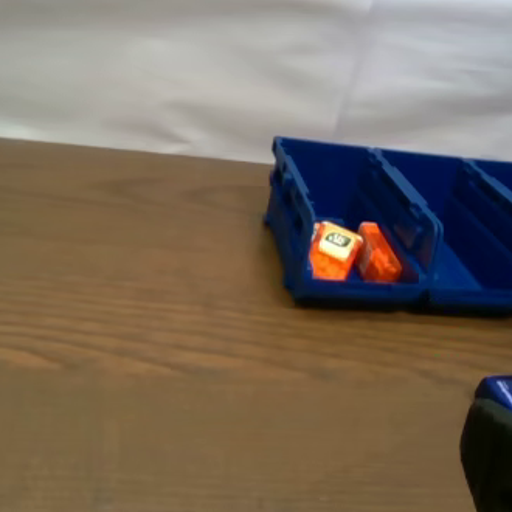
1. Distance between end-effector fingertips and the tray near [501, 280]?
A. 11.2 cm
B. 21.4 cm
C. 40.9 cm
C
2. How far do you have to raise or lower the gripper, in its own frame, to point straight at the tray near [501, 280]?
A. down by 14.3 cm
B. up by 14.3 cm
A
